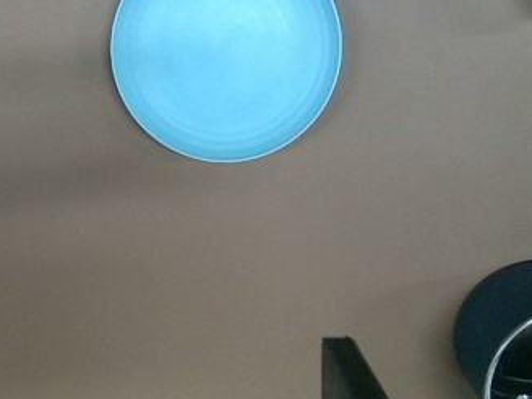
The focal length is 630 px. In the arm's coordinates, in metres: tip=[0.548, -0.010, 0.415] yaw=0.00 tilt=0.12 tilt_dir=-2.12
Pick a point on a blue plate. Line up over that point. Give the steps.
Blue plate: at (226, 31)
Spot straight below the gripper: (193, 85)
Error right in the image: about 0.029 m
Error up in the image: about 0.049 m
Image right, in the arm's axes = (cos(yaw), sin(yaw)) = (cos(0.00), sin(0.00)) = (1.000, 0.000)
Image up, in the arm's axes = (-sin(yaw), cos(yaw)) = (0.000, 1.000)
Move = error right * image right + error up * image up = 0.029 * (1.000, 0.000) + 0.049 * (0.000, 1.000) = (0.029, 0.049) m
New position = tip + move = (0.548, -0.010) + (0.029, 0.049) = (0.577, 0.039) m
Distance to move = sqrt(0.029^2 + 0.049^2) = 0.057 m
Lined up before the move (within 0.02 m)? 0.057 >= 0.02, so no
